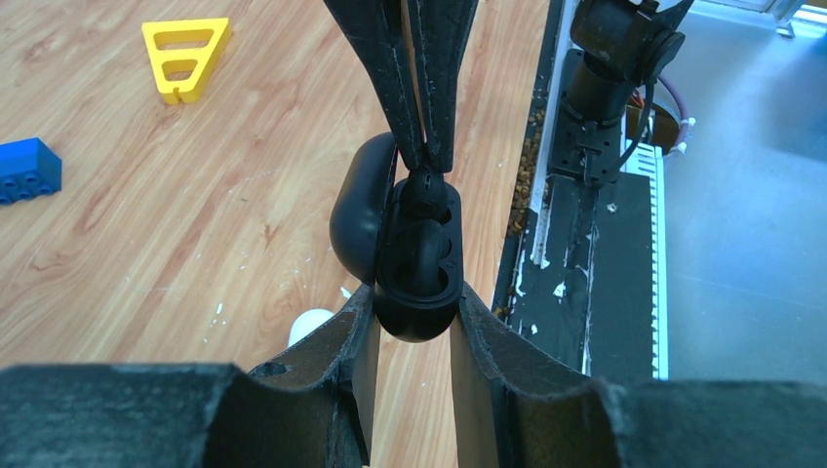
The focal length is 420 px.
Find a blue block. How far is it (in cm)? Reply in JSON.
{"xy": [29, 163], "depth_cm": 35.5}
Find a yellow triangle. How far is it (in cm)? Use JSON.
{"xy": [190, 31], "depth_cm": 48.4}
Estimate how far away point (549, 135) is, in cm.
45.4
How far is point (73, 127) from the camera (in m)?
0.42
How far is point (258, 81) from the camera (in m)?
0.47
